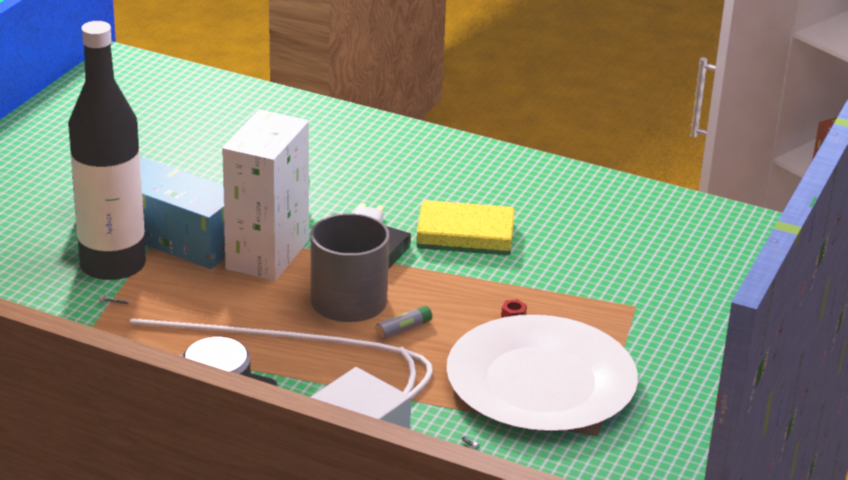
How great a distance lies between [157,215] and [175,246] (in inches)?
1.65

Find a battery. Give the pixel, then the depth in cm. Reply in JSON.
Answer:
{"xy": [404, 322], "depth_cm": 198.2}

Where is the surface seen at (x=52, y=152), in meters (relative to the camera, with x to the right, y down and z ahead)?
(-0.474, -0.112, 2.298)

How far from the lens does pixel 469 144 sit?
2351 millimetres

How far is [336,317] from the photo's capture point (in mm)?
2003

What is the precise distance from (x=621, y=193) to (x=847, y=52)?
81.4cm

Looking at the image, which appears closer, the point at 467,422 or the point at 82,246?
the point at 467,422

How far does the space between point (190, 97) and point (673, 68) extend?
170.7cm

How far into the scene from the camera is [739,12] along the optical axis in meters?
2.664

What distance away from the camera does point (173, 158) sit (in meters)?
2.295

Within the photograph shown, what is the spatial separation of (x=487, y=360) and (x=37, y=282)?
20.73 inches

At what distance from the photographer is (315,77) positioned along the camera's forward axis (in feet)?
10.508

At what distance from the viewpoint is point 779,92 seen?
9.856 ft

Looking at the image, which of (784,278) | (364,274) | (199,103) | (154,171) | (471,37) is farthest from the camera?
(471,37)

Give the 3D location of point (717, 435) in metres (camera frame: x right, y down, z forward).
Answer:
(0.237, 0.158, 1.451)

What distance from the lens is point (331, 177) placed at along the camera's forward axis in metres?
2.269

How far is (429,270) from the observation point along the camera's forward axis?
82.58 inches

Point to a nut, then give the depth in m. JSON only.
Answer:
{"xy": [513, 308], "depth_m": 2.030}
